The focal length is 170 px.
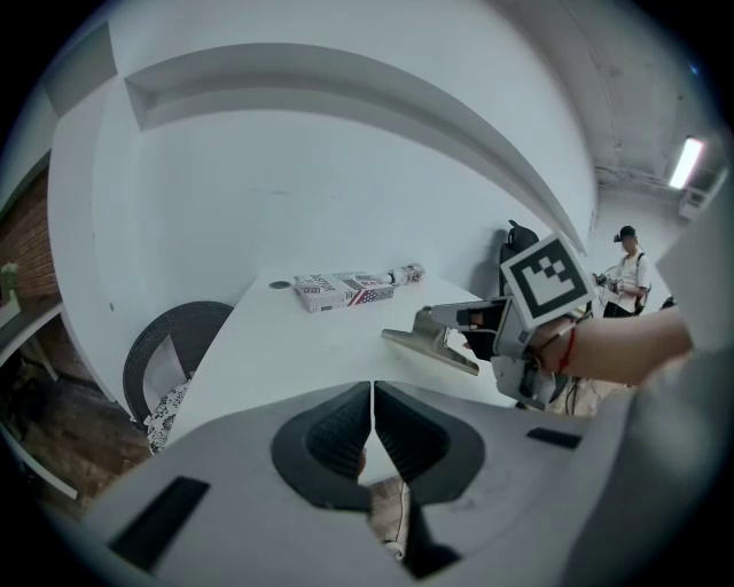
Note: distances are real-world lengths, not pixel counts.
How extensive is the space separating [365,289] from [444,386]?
1.006ft

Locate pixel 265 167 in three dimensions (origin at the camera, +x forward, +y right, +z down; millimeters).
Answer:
(432, -328, -402)

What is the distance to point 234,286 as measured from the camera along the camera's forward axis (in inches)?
21.12

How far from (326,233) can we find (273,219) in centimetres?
18.6

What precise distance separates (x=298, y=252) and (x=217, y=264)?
0.977 feet

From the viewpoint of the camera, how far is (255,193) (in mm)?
452

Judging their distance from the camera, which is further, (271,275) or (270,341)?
(271,275)

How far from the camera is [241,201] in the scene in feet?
1.463

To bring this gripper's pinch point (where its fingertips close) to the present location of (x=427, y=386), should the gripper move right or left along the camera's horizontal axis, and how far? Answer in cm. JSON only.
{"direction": "right", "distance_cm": 7.7}

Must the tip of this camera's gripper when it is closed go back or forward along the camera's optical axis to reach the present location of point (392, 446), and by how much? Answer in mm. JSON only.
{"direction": "back", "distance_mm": 28}

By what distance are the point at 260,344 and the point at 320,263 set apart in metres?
0.411

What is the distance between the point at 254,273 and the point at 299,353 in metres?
0.446

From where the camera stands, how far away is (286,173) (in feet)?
1.520

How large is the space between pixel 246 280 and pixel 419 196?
2.449 feet

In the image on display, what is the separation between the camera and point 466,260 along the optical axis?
2.877 ft

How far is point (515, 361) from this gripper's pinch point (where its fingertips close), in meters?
0.144

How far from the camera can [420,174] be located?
609 mm

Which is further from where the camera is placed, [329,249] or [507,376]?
[329,249]

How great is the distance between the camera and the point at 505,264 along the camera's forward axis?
0.137m

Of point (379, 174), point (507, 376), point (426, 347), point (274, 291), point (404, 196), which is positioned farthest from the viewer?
point (404, 196)

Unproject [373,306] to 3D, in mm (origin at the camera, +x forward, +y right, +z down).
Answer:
(452, 13, 35)

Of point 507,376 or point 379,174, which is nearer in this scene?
point 507,376

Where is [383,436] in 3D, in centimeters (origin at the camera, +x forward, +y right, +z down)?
(9.1, 1.0, 9.0)

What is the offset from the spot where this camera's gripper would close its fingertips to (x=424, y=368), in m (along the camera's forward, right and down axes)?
(0.151, 0.084, 0.069)

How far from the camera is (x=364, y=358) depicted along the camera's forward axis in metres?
0.272

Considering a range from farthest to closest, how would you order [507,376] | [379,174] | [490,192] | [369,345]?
[490,192]
[379,174]
[369,345]
[507,376]

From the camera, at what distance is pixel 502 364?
5.95 inches
